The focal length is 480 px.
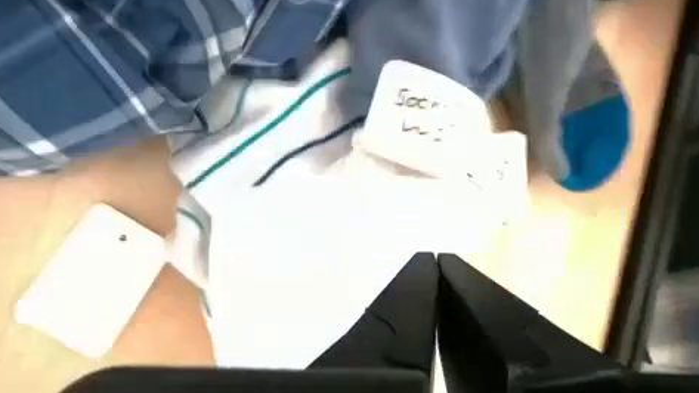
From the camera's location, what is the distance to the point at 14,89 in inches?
5.09

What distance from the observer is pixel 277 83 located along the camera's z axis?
0.645ft

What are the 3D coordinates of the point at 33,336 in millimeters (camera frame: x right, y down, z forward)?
(-118, 52, 184)

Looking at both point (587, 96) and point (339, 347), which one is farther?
point (587, 96)

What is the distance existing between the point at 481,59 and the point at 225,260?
126 mm

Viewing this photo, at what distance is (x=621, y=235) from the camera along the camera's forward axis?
0.270 metres

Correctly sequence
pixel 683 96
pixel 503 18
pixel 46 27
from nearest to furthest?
pixel 46 27 < pixel 503 18 < pixel 683 96

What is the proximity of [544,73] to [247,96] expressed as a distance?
127 millimetres

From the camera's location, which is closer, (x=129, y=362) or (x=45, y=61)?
(x=45, y=61)

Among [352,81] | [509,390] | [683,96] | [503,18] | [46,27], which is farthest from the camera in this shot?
[683,96]

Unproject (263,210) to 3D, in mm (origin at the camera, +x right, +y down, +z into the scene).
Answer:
(-34, 6, 195)

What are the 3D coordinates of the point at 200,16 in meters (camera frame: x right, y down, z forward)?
(-0.044, -0.053, 0.143)

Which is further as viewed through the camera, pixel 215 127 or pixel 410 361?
pixel 215 127

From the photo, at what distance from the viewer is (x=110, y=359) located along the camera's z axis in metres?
0.193

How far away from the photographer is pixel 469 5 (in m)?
0.166

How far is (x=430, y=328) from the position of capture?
69 mm

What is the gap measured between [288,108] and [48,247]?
104mm

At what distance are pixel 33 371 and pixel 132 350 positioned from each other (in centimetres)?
3.4

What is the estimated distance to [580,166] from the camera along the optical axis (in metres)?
0.229

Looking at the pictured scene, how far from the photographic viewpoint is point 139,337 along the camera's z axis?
0.641 feet

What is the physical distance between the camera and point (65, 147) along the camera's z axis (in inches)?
5.80

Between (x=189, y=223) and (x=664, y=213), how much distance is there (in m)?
0.261

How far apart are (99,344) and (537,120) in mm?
206
